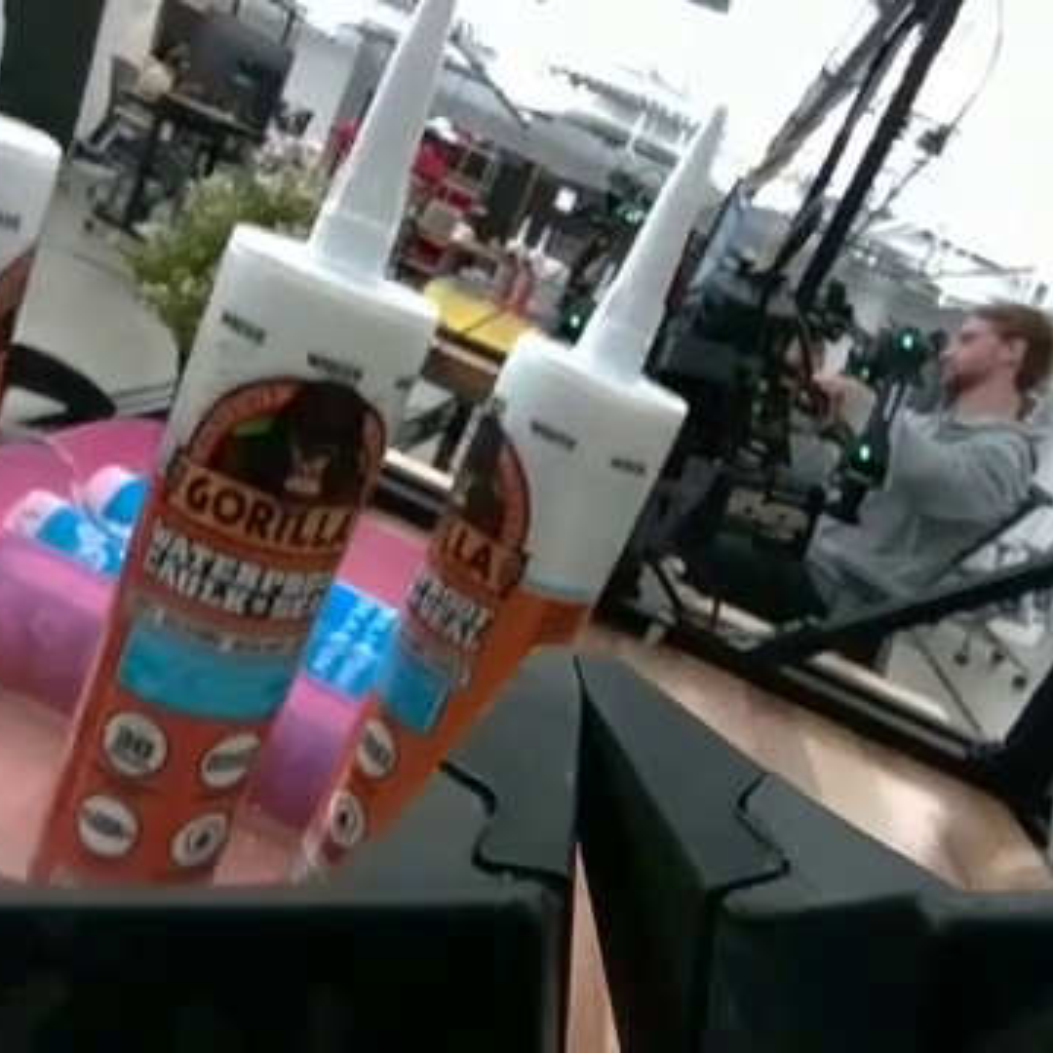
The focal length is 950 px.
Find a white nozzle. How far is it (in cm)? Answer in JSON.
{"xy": [621, 331], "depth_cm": 22.8}
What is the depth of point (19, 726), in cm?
35.0
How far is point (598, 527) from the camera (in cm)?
24.1
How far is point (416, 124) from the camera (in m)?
0.199
